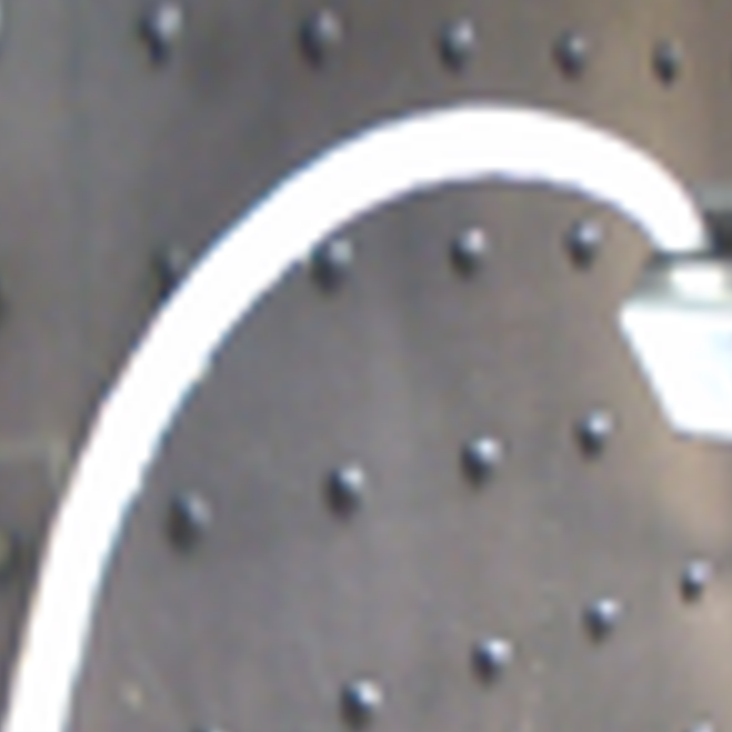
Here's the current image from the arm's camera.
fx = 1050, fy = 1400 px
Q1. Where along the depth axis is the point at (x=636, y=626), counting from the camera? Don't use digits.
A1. Eighteen centimetres.

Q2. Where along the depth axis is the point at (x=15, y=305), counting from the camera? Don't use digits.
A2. Thirteen centimetres.

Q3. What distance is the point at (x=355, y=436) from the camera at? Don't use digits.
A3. Fifteen centimetres.

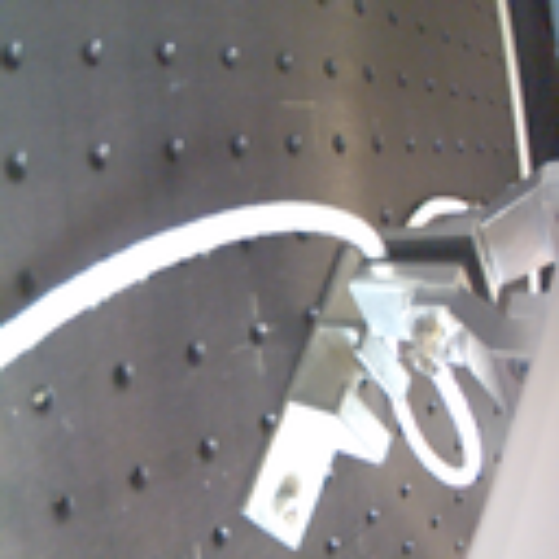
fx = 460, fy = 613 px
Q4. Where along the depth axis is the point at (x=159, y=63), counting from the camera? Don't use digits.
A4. Fourteen centimetres.

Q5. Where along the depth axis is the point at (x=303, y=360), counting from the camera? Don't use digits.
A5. Seventeen centimetres.

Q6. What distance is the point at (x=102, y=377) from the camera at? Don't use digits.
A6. Thirteen centimetres.

